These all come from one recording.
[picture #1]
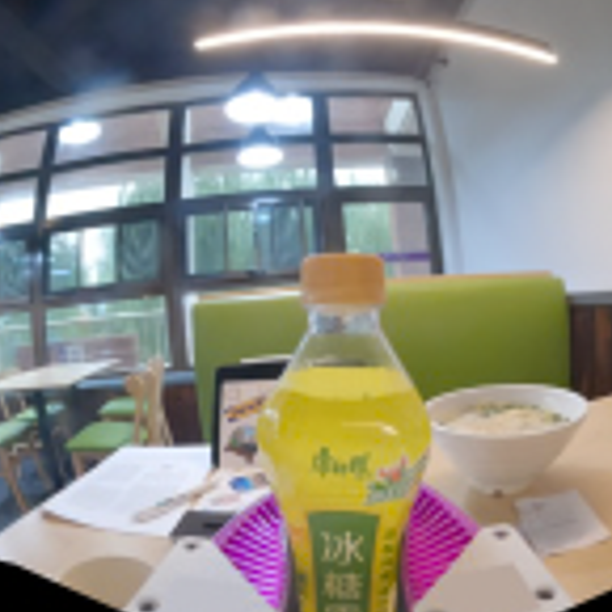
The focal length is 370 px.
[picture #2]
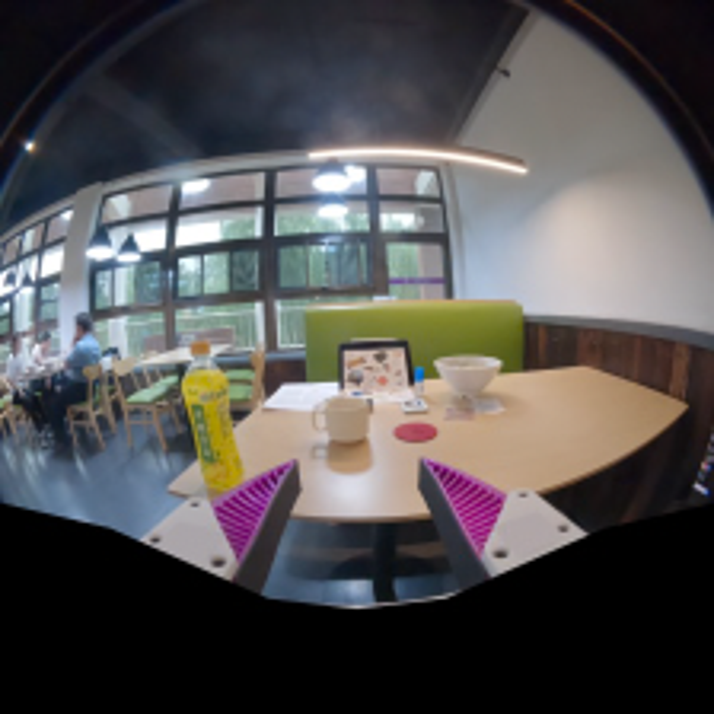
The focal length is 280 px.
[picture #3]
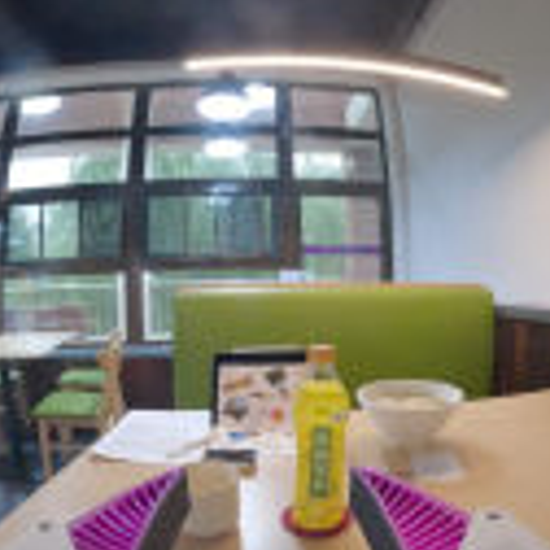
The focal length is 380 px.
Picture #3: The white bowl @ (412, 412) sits 53 centimeters from the camera.
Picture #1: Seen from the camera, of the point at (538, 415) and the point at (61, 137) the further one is the point at (61, 137).
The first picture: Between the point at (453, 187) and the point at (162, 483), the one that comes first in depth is the point at (162, 483).
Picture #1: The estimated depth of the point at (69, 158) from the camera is 270 centimeters.
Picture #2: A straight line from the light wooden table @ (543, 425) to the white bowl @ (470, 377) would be 22 centimeters long.
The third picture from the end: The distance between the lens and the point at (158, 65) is 244 centimeters.
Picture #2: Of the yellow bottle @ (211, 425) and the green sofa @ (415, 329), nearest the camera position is the yellow bottle.
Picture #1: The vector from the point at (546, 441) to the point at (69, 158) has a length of 379 centimeters.
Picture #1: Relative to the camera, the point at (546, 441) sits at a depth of 25 centimeters.
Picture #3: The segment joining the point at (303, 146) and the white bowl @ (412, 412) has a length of 311 centimeters.
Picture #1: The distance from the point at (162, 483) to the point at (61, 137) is 369 centimeters.
